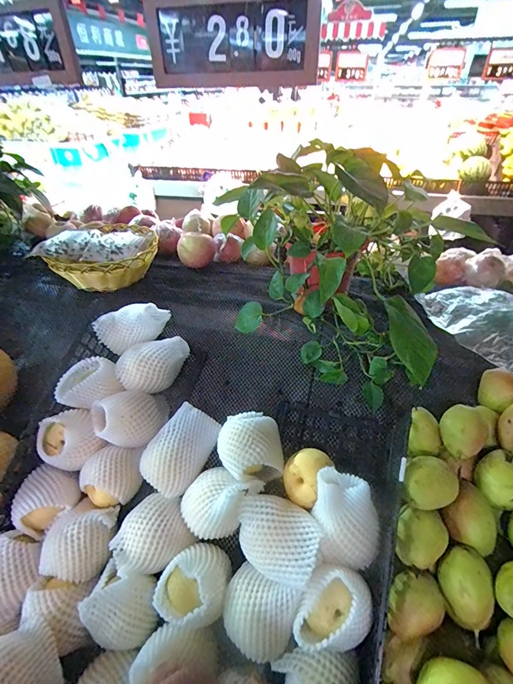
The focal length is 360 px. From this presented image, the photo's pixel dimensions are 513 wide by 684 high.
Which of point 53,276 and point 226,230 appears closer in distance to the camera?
point 226,230

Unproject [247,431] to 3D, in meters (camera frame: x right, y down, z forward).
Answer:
(-0.013, 0.133, 0.527)

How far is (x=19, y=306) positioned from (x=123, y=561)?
0.658 meters

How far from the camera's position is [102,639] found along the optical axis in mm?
455

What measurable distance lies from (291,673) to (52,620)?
0.308m

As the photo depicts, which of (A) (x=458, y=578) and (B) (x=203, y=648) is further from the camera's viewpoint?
(B) (x=203, y=648)

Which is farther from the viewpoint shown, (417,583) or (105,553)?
(105,553)

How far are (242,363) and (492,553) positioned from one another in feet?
1.496

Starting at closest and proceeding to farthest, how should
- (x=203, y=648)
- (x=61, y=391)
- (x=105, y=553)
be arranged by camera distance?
(x=203, y=648) < (x=105, y=553) < (x=61, y=391)

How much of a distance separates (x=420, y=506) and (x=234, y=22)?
725mm

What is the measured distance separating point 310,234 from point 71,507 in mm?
616

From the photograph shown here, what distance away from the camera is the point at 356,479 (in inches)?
18.91

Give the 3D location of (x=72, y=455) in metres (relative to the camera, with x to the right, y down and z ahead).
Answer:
(-0.292, 0.181, 0.565)

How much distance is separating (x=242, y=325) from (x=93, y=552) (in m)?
0.416

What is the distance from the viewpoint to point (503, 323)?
678 mm

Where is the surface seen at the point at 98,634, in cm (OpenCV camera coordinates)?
(-20.2, 37.4, 45.5)

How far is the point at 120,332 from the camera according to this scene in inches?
25.79

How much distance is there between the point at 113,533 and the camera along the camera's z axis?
529mm

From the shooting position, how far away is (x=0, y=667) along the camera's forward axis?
0.397m

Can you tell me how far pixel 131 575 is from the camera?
1.585 ft

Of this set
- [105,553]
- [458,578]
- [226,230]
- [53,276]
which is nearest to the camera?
[458,578]

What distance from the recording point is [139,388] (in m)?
0.609

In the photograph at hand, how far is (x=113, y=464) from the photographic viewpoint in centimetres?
55.4
